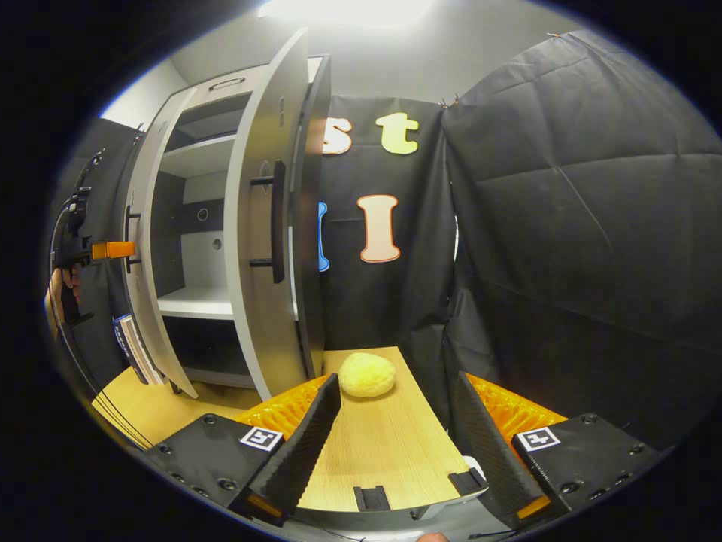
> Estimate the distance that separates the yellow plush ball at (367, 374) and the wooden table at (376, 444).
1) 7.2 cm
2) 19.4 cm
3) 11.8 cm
1) 7.2 cm
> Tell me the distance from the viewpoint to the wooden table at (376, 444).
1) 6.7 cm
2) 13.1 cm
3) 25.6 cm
2) 13.1 cm
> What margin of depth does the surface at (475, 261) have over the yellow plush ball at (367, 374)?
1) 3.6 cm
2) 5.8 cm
2) 5.8 cm
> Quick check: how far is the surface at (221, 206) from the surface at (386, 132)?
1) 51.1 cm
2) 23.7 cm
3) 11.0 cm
2) 23.7 cm
